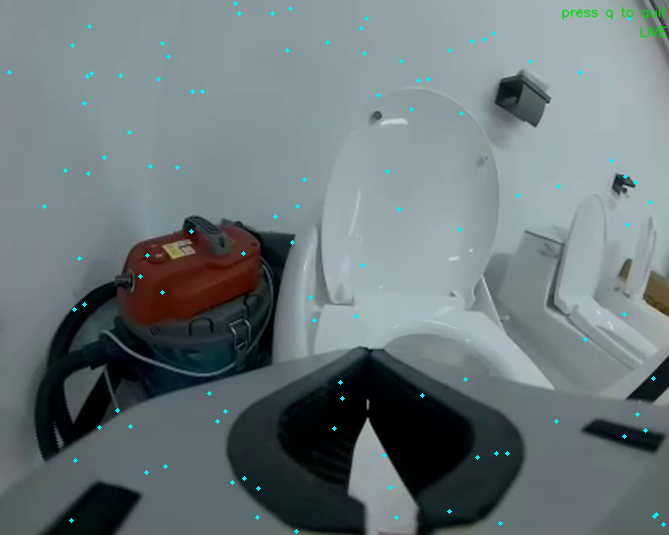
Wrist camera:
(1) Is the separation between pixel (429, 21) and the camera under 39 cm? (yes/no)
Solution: no
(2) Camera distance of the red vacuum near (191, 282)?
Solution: Estimated at 40.5 cm.
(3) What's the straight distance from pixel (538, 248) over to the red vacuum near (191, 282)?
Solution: Estimated: 100.2 cm.
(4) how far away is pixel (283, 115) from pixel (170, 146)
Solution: About 35.4 cm.
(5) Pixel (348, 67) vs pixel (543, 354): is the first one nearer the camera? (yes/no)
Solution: yes
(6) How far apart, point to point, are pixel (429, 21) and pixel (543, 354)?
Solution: 119.7 cm or so.
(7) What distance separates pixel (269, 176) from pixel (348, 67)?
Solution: roughly 40.1 cm
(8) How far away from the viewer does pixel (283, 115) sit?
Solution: The depth is 61.0 cm.
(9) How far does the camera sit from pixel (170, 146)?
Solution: Approximately 60.8 cm.
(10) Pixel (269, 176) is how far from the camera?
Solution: Looks like 68.6 cm.
